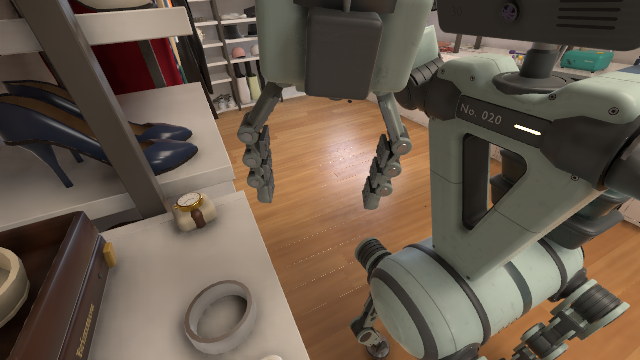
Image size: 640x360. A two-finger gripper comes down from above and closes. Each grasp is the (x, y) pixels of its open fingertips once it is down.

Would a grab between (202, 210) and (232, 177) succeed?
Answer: No

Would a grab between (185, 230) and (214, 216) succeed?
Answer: No

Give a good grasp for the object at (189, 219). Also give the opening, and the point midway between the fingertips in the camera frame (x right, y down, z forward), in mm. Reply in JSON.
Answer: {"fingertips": [[169, 228], [222, 206]], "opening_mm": 72, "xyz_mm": [-170, 51, 368]}

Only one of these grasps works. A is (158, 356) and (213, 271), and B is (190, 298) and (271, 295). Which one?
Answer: B

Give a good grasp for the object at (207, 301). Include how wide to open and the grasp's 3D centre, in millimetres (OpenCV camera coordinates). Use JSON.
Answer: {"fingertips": [[177, 349], [262, 291]], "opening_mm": 84, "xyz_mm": [-91, 131, 251]}

